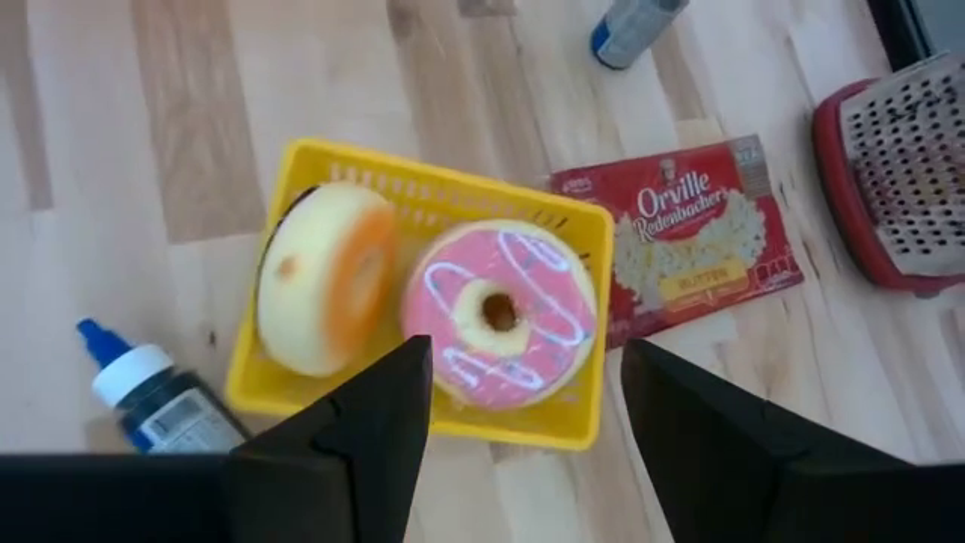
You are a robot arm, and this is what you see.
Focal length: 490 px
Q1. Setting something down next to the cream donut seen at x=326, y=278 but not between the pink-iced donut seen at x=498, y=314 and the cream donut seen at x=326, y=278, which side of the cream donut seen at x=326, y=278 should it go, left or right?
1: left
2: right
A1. 1

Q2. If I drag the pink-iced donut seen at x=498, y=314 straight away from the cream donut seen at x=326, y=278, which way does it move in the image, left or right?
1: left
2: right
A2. 2

